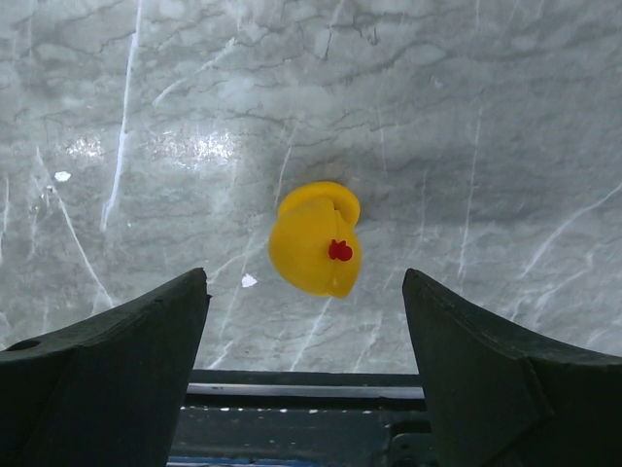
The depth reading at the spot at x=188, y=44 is 15.7cm.
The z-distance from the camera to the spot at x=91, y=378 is 7.4cm.
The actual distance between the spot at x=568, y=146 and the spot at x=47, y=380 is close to 20.4cm.
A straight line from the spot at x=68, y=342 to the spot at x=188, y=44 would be 12.8cm long.
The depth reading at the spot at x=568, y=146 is 17.3cm.
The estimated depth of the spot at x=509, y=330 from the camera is 8.6cm.
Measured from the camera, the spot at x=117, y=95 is 16.8cm away.
